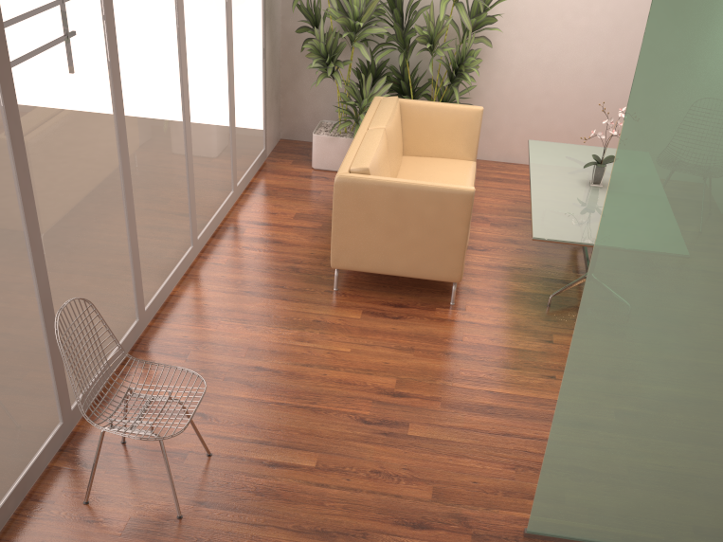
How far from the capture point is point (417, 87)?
24.9 feet

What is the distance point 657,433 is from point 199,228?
3.63 metres

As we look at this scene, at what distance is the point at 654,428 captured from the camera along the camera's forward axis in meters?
3.31

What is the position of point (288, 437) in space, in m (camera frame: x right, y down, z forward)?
(-0.37, 0.85, 4.20)

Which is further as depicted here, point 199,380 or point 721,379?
point 199,380

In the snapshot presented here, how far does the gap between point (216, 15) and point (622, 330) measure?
387cm

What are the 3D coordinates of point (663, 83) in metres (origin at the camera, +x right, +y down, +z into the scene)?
(0.95, -0.58, 2.75)

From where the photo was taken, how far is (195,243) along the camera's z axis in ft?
19.2

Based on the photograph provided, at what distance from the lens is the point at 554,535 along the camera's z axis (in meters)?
3.64

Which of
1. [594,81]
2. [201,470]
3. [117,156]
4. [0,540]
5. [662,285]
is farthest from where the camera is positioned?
[594,81]

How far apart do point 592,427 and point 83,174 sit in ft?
8.54

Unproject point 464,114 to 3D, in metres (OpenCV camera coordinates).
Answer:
(0.80, -1.20, 6.71)

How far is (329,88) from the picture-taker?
26.2 ft

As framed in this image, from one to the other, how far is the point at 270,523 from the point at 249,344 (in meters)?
1.51

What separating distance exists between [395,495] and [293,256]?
2551mm

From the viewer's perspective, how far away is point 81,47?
3.95 meters

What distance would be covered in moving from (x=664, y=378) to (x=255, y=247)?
11.7 feet

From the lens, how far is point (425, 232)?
5.33 m

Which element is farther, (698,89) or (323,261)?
(323,261)

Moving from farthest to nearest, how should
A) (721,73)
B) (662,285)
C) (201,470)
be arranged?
(201,470), (662,285), (721,73)

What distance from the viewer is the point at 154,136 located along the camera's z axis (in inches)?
195

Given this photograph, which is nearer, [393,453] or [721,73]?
[721,73]

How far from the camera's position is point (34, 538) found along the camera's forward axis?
3481 mm
